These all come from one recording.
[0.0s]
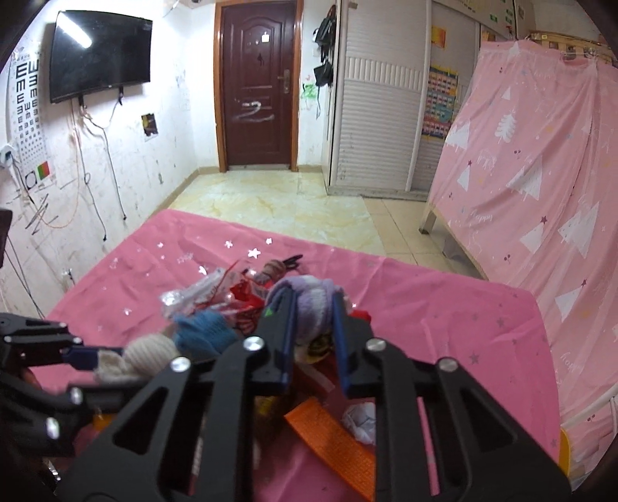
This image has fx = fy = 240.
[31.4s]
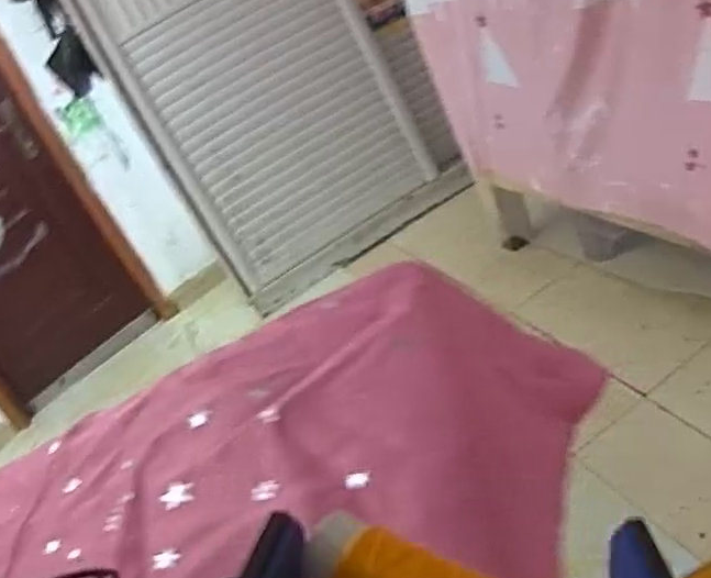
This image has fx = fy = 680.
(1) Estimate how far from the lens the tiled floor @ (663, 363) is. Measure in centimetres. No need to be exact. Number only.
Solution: 123
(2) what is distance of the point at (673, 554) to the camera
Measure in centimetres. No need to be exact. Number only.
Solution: 89
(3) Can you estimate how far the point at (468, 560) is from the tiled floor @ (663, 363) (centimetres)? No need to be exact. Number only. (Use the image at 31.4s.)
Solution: 120
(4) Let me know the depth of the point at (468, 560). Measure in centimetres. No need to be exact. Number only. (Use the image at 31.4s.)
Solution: 18
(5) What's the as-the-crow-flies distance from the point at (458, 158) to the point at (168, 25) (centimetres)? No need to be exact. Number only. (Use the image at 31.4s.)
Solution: 112
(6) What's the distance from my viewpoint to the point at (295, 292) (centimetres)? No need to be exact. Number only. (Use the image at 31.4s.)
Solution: 232
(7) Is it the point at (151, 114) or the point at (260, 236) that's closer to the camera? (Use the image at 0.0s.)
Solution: point at (260, 236)
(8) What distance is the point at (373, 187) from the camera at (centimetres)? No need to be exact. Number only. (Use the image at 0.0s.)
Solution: 211
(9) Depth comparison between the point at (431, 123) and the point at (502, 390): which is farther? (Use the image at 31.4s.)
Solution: point at (431, 123)
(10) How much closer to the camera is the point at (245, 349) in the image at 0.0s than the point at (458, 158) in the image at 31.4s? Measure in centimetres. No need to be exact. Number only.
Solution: 233
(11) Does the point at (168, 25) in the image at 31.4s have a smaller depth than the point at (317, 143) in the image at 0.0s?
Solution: Yes
